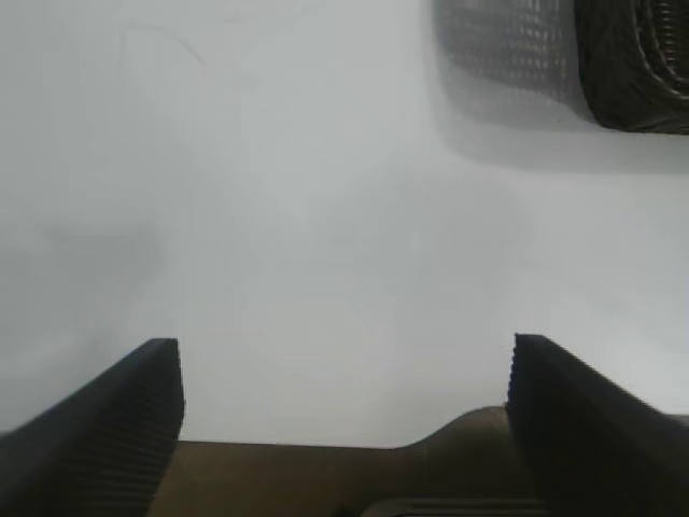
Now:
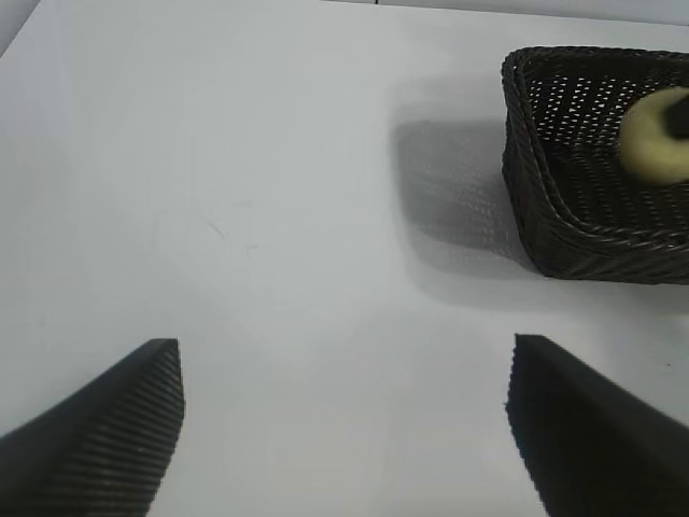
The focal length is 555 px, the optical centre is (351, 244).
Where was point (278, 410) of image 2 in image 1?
[280, 288]
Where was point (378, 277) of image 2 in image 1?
[399, 126]
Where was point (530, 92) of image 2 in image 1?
out of view
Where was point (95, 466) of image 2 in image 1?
on the gripper
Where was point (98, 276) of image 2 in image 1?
[57, 118]
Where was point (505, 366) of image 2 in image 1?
[541, 241]
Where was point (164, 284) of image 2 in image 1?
[138, 131]
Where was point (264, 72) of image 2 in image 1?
out of view
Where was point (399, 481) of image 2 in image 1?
[412, 368]
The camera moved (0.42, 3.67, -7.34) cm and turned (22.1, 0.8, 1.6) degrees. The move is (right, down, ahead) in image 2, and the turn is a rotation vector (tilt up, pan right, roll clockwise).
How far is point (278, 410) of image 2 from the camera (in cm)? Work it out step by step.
In image 1: (280, 288)
Lens distortion: small
Corrected for the turn = (280, 288) rotated by (-22.1, -0.8, -1.6) degrees = (268, 525)
Disparity in y = 525 - 410 = 115 px
Pixels from centre = 525 - 244 = 281 px
Depth = (focal length * move down - pixels from centre * move ahead) / disparity = (555 * 3.67 - 281 * (-7.34)) / 115 = (2036.85 - (-2062.54)) / 115 = 4099.39 / 115 = 35.6 cm
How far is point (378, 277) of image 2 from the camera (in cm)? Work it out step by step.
In image 1: (399, 126)
Lens distortion: small
Corrected for the turn = (399, 126) rotated by (-22.1, -0.8, -1.6) degrees = (391, 342)
Disparity in y = 342 - 277 = 65 px
Pixels from centre = 342 - 244 = 98 px
Depth = (focal length * move down - pixels from centre * move ahead) / disparity = (555 * 3.67 - 98 * (-7.34)) / 65 = (2036.85 - (-719.32)) / 65 = 2756.17 / 65 = 42.4 cm
